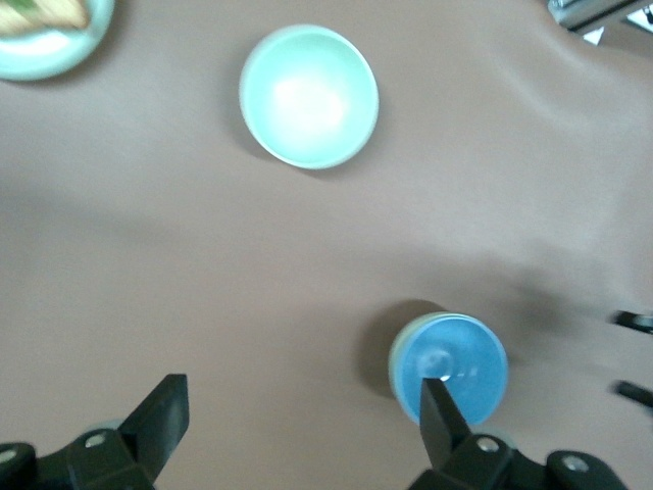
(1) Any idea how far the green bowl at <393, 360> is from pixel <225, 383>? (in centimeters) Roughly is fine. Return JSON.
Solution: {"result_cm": 21}
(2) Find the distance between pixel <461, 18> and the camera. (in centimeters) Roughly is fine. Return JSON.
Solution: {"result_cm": 46}
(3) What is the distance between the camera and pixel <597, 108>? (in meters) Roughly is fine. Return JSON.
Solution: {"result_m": 0.50}
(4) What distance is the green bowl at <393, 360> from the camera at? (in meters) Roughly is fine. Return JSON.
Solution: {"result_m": 0.47}
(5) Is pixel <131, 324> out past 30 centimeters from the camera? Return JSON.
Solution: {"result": true}
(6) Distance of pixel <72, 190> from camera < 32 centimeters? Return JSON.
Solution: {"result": false}
